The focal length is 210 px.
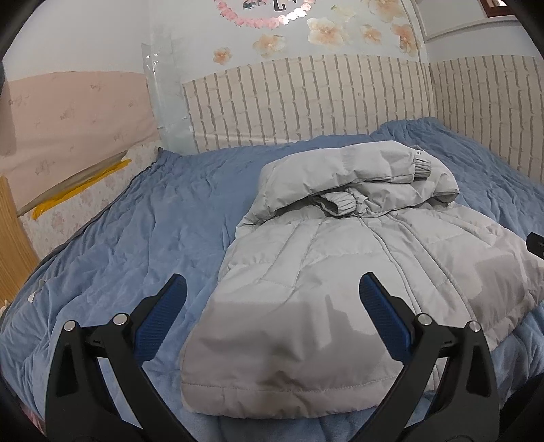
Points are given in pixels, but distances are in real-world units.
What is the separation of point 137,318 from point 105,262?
23.05 inches

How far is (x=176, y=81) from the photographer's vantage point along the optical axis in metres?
1.224

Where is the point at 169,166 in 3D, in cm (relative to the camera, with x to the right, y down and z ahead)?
(-68.4, -37.7, 127.8)

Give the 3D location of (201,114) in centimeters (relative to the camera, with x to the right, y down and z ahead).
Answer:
(-52.1, -79.8, 137.1)

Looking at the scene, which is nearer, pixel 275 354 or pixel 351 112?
pixel 275 354

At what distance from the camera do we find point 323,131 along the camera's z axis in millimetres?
1379

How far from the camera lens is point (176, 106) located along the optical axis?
4.338ft

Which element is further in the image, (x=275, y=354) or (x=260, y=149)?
(x=260, y=149)

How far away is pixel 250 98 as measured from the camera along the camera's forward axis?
130.0 centimetres

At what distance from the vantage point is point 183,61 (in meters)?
1.155

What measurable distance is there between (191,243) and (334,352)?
0.371m

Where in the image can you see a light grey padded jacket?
[333, 272]

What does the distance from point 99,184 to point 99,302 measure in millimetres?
736

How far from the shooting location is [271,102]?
4.287 ft

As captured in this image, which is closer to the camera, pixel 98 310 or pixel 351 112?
pixel 98 310

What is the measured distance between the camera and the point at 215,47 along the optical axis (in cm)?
110.3

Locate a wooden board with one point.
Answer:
[10, 237]

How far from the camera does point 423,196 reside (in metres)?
0.334

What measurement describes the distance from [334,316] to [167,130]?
5.599 feet

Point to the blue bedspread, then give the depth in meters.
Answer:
[136,231], 0.563 meters
